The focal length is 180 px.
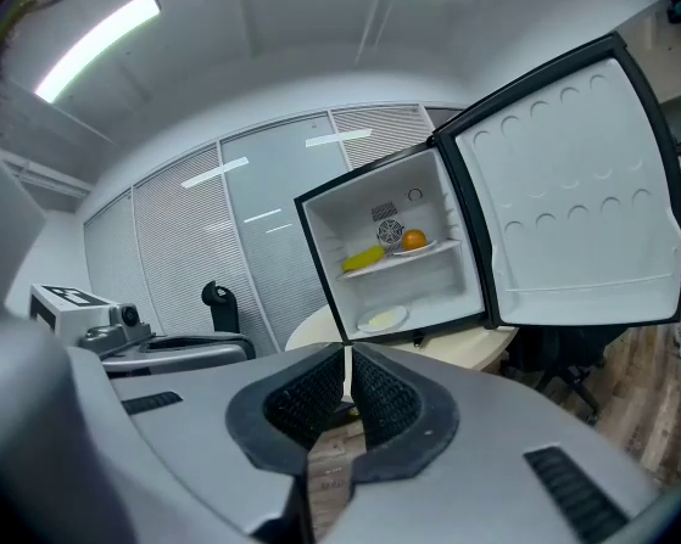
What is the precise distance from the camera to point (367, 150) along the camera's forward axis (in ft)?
4.88

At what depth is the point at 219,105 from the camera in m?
1.24

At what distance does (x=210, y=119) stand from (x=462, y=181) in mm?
2236

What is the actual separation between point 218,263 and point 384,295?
137.5 centimetres

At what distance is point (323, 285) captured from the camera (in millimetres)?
510

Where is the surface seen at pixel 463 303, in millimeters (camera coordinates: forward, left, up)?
(439, -330, -91)

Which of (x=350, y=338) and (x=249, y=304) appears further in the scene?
(x=249, y=304)

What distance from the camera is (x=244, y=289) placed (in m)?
1.41

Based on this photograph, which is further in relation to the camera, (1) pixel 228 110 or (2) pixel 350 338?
(1) pixel 228 110

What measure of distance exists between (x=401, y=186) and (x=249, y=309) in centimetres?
141.5

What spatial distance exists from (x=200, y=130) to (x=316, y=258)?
2005 mm

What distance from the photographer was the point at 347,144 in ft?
4.79

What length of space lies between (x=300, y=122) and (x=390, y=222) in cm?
155.8

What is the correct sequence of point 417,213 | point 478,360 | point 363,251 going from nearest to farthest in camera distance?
point 478,360 < point 417,213 < point 363,251

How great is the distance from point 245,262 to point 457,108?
9.910 feet

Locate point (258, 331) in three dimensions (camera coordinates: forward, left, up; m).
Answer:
(1.437, 0.672, -0.499)

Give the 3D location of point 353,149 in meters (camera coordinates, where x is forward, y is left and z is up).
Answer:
(1.473, -0.117, 1.128)

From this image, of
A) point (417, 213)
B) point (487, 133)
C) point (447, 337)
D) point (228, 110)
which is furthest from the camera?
point (228, 110)

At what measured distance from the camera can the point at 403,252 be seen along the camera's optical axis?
1.539 ft

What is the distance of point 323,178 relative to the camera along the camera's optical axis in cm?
144.0

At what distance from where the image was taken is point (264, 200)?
4.560 ft

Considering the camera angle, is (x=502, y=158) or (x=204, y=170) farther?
(x=204, y=170)

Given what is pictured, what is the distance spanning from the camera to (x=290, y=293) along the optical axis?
1448 mm
